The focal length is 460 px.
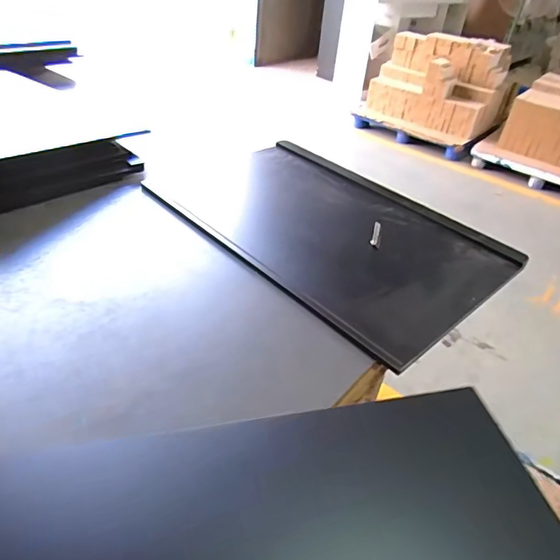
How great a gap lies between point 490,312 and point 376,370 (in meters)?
1.533

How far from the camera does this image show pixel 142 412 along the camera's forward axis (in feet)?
2.210

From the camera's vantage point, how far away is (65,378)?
67.9 cm

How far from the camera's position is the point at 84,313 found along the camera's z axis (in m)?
0.777

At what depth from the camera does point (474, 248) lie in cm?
104.0

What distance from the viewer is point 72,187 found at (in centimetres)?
109.1

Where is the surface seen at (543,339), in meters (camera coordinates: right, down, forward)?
(1.149, 0.259, 2.000)

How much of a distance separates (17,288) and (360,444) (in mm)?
638

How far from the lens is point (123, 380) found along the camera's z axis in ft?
2.293

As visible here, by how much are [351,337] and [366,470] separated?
0.230m

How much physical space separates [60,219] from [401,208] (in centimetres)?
80.2

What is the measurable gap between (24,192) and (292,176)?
0.653 m

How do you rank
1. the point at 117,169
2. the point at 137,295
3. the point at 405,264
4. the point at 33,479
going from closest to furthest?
1. the point at 33,479
2. the point at 137,295
3. the point at 405,264
4. the point at 117,169

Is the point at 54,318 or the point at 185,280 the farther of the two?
the point at 185,280

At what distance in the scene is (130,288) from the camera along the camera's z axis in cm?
84.0

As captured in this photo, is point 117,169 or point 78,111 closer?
point 117,169

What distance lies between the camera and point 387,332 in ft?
2.602

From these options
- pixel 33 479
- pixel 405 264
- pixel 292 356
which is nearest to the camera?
pixel 33 479

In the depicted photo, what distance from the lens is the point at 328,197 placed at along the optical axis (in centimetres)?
115.5

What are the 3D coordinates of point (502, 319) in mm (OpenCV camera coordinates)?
(998, 176, 2059)

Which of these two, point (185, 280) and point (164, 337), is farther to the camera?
point (185, 280)

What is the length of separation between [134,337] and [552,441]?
1858mm

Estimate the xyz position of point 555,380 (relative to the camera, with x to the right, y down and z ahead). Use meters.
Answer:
(1.177, 0.431, 1.962)
